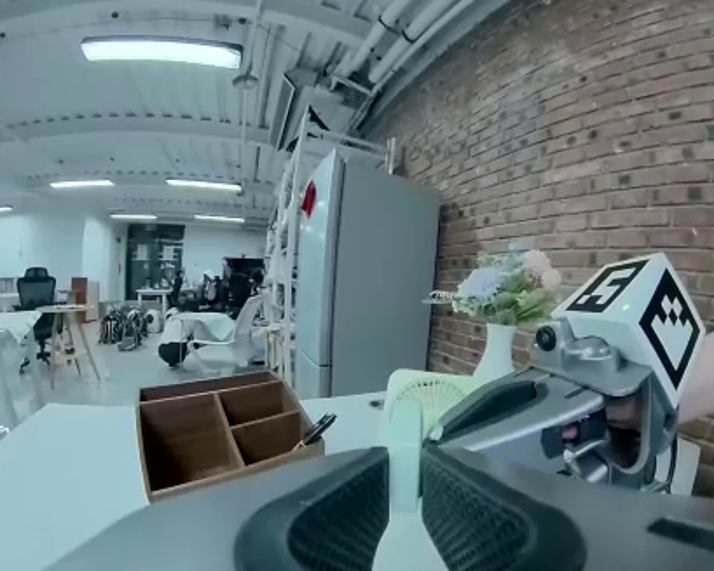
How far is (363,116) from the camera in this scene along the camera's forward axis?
2.18 metres

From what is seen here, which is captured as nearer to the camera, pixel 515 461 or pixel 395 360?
pixel 515 461

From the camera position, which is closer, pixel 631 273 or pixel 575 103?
pixel 631 273

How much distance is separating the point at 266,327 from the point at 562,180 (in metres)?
1.89

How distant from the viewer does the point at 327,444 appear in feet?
1.25

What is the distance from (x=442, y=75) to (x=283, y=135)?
193.4 cm

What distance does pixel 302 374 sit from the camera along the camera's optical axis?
1232 millimetres

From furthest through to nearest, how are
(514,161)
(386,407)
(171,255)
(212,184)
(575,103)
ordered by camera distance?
(171,255) > (212,184) > (514,161) > (575,103) > (386,407)

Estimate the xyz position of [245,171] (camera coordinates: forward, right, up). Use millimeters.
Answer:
(4176, -1851, 1868)

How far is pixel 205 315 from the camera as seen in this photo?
2297mm

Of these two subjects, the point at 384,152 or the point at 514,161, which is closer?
the point at 514,161

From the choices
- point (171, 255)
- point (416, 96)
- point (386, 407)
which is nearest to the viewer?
point (386, 407)

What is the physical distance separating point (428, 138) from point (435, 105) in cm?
21.8

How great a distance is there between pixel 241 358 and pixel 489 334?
5.756ft

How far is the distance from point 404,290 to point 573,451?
1.07 meters

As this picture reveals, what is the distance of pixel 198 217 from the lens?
447.1 cm

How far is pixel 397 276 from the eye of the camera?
113.5 cm

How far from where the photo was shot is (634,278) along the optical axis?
0.10 meters

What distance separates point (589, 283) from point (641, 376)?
3.62 inches

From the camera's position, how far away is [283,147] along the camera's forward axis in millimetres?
3013

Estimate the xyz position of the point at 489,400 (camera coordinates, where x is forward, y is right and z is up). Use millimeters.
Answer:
(147, 85, -75)

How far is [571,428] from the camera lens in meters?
0.10

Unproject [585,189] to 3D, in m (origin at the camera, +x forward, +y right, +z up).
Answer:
(0.632, 0.700, 0.329)
